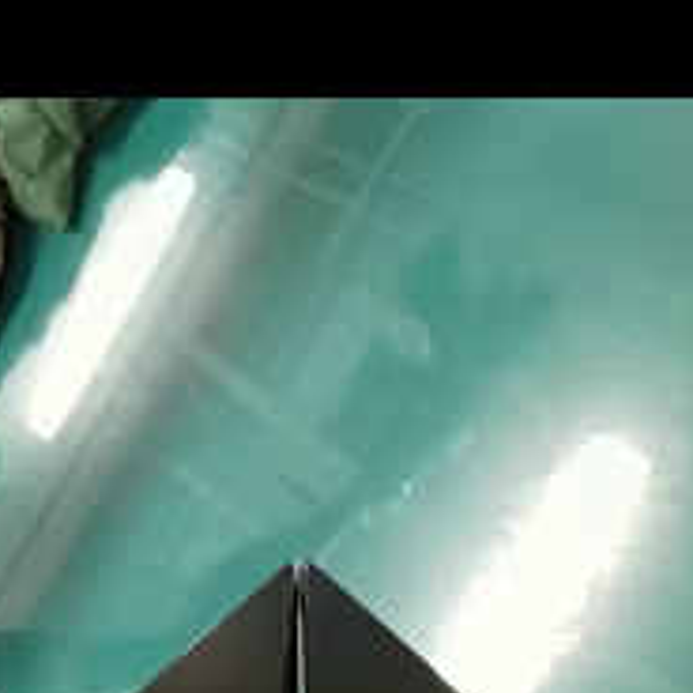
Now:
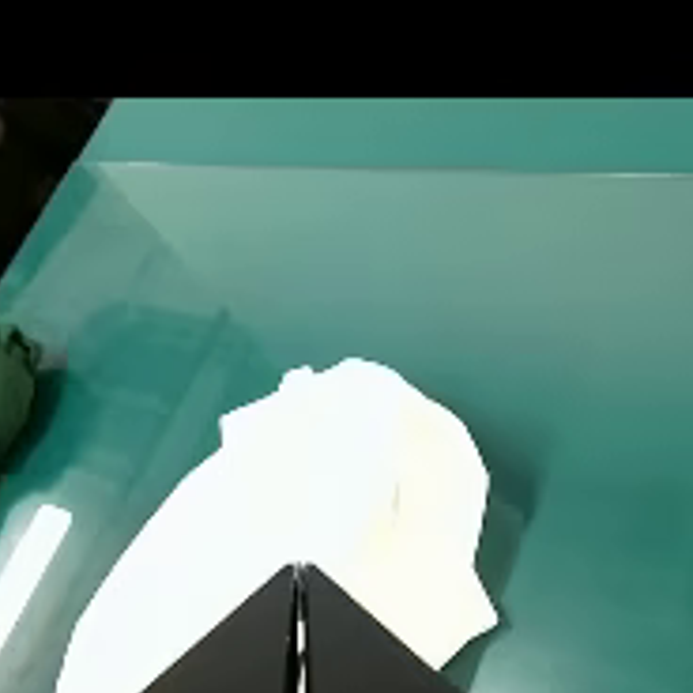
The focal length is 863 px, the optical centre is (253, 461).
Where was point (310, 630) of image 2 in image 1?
on the gripper
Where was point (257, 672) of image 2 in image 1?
on the gripper
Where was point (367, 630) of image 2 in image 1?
on the gripper
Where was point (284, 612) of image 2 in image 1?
on the gripper
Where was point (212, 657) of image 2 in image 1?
on the gripper
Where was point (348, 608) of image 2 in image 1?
on the gripper
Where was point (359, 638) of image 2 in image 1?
on the gripper
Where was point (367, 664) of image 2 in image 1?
on the gripper
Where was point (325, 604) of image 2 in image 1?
on the gripper
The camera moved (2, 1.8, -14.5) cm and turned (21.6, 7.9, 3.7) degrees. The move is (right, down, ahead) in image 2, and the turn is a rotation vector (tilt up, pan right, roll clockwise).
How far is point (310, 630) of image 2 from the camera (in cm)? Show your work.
Same point in image 1: it moves with the camera, so can't triangulate
Depth by eye: about 14.8 cm
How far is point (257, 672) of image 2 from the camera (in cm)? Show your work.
Same point in image 1: it moves with the camera, so can't triangulate
Depth by eye: about 12.0 cm
